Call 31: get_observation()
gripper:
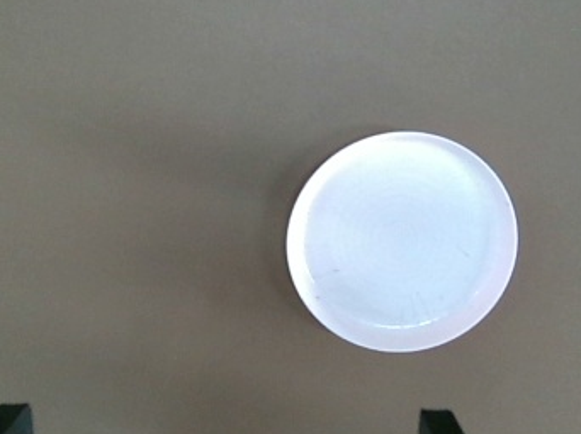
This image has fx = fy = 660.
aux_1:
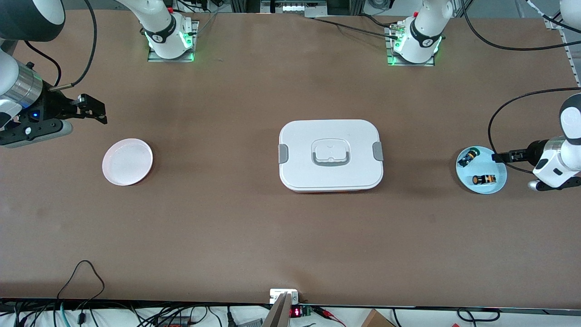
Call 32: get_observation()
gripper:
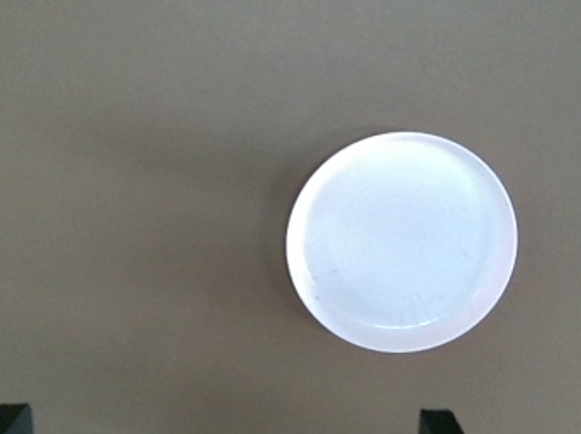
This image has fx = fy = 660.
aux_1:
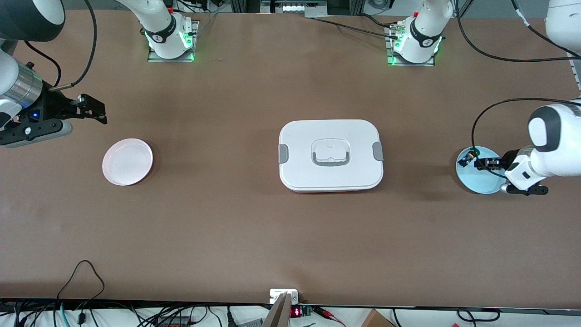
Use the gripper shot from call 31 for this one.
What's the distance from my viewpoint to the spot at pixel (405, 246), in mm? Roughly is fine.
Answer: It's 548 mm away.
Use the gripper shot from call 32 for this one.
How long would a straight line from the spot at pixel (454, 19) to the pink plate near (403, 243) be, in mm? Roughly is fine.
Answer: ~183 mm
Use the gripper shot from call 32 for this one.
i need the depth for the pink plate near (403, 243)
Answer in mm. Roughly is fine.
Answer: It's about 547 mm away.
